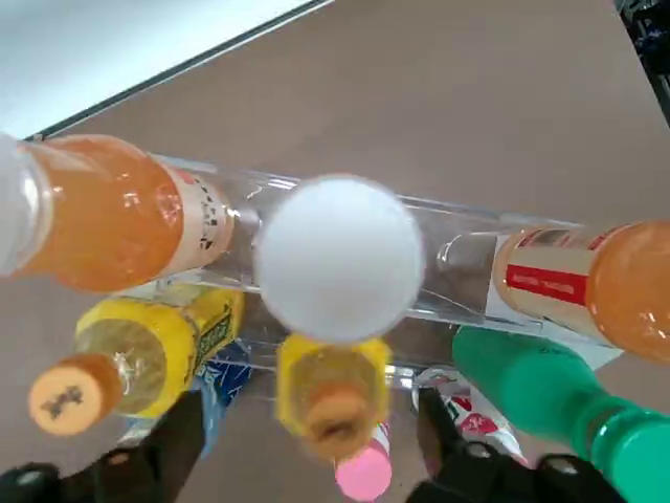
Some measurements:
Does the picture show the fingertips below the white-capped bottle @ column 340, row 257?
Yes.

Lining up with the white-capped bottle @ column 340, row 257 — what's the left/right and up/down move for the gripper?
0.010m to the right and 0.061m up.

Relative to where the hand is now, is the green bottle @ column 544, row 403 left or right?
Right.

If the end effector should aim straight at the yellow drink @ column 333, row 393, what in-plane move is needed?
0.008m to the right and 0.010m up.

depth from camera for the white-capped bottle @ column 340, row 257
Approximately 0.088m.

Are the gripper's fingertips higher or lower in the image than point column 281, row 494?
Higher.

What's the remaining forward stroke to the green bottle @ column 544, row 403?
Approximately 0.085m.

